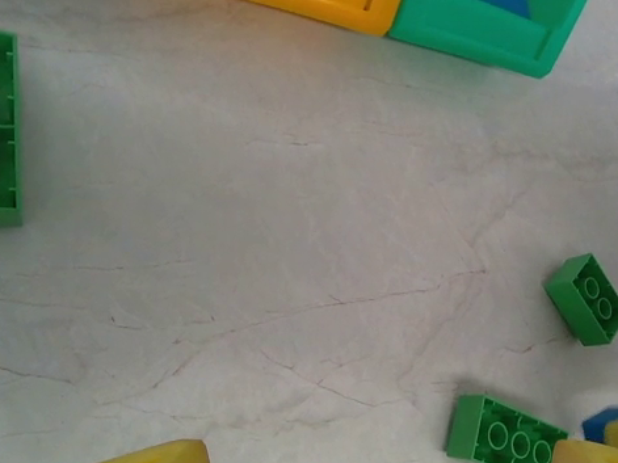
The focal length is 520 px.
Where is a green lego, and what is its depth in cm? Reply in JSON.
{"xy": [577, 289], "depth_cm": 31.3}
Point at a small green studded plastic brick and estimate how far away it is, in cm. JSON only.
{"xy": [494, 436], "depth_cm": 25.8}
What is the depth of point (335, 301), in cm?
24.5
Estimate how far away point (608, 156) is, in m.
0.393
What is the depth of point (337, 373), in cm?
23.8
